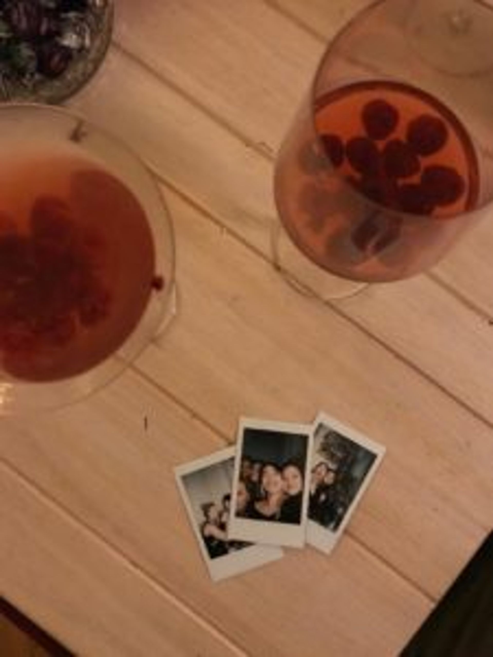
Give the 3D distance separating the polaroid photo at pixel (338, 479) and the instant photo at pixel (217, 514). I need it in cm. Roughly 8.8 cm
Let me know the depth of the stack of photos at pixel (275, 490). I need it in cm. Roughly 99.3 cm
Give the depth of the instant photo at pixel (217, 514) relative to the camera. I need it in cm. Roughly 98.7 cm
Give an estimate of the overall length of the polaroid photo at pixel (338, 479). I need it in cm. Roughly 8.9 cm
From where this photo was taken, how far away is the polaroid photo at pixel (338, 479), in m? Roughly 0.994 m
